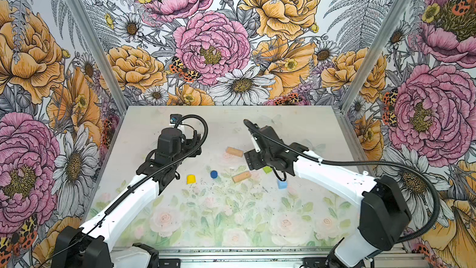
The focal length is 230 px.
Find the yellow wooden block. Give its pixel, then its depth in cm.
(191, 178), 95.9 cm
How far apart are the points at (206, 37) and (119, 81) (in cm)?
48.9
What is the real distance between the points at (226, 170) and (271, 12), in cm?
66.1
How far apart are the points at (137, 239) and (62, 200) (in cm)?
28.8
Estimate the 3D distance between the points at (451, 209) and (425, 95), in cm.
36.5
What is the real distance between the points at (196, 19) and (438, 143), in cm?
94.4
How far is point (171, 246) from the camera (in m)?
0.806
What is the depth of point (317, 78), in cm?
114.6
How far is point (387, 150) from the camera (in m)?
0.962
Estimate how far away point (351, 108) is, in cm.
123.5
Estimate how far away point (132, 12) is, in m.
0.890
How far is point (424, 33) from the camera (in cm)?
78.5
